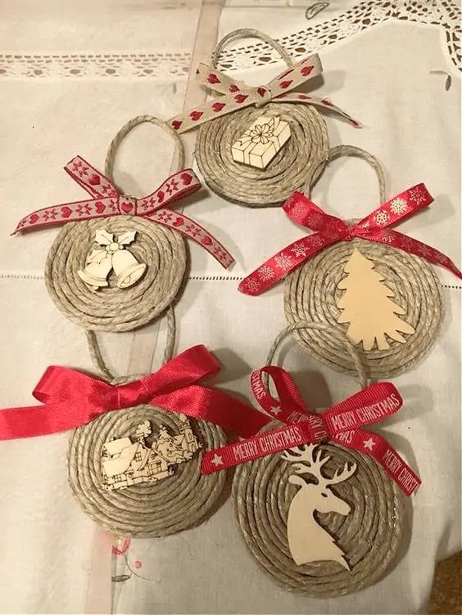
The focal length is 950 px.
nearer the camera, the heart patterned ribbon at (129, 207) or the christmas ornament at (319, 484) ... The christmas ornament
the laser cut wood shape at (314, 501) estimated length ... 55 mm
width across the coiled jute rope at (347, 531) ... 77 mm
